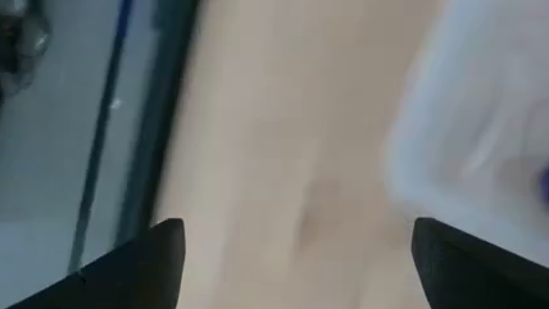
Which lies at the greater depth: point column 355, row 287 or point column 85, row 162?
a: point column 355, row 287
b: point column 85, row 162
b: point column 85, row 162
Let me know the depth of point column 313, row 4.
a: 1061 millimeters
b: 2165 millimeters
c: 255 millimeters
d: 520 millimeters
c: 255 millimeters
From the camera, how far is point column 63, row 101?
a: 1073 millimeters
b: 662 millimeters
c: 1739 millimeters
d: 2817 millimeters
c: 1739 millimeters
